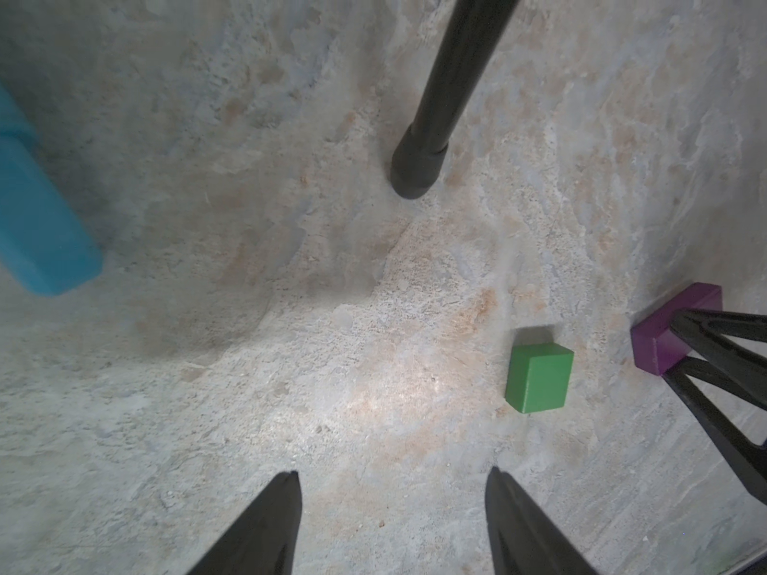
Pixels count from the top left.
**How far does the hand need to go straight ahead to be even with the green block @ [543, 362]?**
0.068 metres

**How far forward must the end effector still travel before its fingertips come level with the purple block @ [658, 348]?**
0.095 metres

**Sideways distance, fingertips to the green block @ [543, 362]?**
right: 0.074 metres

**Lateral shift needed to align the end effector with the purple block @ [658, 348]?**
right: 0.156 metres

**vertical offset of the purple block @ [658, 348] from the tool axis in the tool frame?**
down: 0.021 metres

